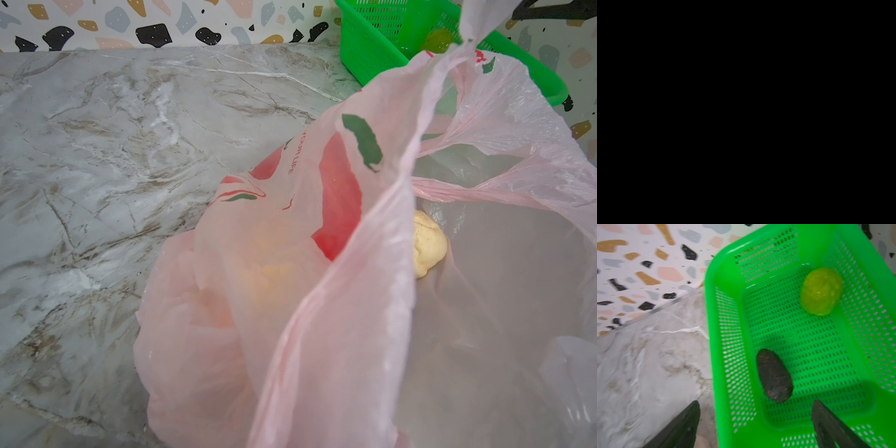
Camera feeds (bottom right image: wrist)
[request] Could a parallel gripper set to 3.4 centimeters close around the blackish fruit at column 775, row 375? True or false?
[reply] False.
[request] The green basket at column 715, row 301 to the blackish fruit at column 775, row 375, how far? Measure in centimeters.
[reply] About 16.6 centimeters.
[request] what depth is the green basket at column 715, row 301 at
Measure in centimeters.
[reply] About 24.0 centimeters.
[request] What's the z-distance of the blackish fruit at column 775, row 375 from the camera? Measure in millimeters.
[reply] About 203 millimeters.
